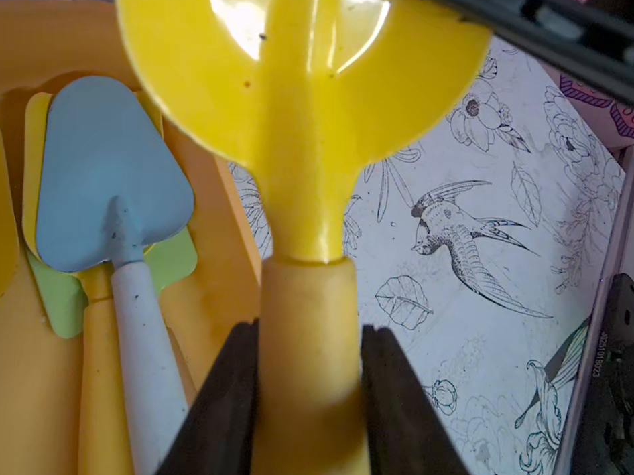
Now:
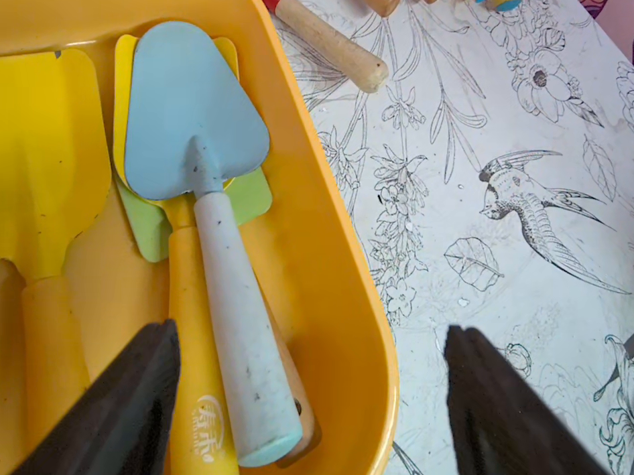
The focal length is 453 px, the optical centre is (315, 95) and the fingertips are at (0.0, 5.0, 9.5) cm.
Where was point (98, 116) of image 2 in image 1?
[5, 185]
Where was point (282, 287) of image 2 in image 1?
[207, 349]
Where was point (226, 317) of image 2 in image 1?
[139, 404]
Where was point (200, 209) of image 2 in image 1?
[117, 281]
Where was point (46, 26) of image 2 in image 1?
out of view
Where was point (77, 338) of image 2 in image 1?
out of view
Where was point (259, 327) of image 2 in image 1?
[174, 413]
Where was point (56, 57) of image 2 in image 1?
out of view
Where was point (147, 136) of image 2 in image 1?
[60, 203]
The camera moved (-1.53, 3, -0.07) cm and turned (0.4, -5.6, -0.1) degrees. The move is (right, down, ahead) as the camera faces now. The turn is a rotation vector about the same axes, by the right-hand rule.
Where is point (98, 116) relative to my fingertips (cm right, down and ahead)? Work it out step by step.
Match in image 1: (5, 185)
Lens distortion: small
With the camera's turn undone = (5, 185) rotated by (-0.4, 5.6, 0.1) degrees = (66, 182)
Parallax in y = 182 - 116 = 66 px
Pixels from centre = 182 - 95 = 87 px
Depth = (focal length × move down - pixels from centre × move ahead) / parallax = (453 × 3 - 87 × (-0.07)) / 66 = (1359 - (-6.09)) / 66 = 1365.09 / 66 = 20.7 cm
Right of the camera = (x - centre x) × depth / focal length = (98 - 315) × 20.7 / 453 = -9.9 cm
Down from the camera = (y - centre y) × depth / focal length = (116 - 95) × 20.7 / 453 = 1.0 cm
Offset = (right, down, depth) - fingertips = (-9.9, 1.0, 20.7) - (0.0, 5.0, 9.5) = (-9.9, -4.0, 11.2) cm
Is that point where the fingertips would close? no
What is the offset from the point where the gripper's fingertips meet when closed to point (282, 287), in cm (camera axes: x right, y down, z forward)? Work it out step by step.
Match in image 1: (207, 349)
Lens distortion: small
With the camera's turn undone = (207, 349) rotated by (-0.4, 5.6, 0.1) degrees = (252, 348)
Parallax in y = 348 - 287 = 61 px
Pixels from centre = 348 - 95 = 253 px
Depth = (focal length × move down - pixels from centre × move ahead) / parallax = (453 × 3 - 253 × (-0.07)) / 61 = (1359 - (-17.71)) / 61 = 1376.71 / 61 = 22.6 cm
Right of the camera ≈ -1.6 cm
Down from the camera ≈ 9.0 cm
Offset = (right, down, depth) - fingertips = (-1.6, 9.0, 22.6) - (0.0, 5.0, 9.5) = (-1.6, 4.0, 13.1) cm
Is that point where the fingertips would close? no
